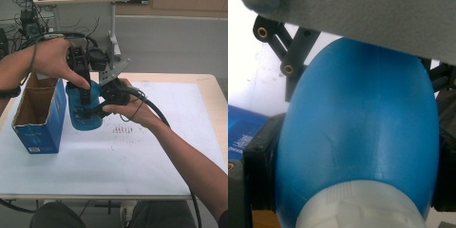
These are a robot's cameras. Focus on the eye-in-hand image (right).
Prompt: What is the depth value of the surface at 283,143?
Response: About 76mm

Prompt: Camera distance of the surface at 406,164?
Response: About 67mm

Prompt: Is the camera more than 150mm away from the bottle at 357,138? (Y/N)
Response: N

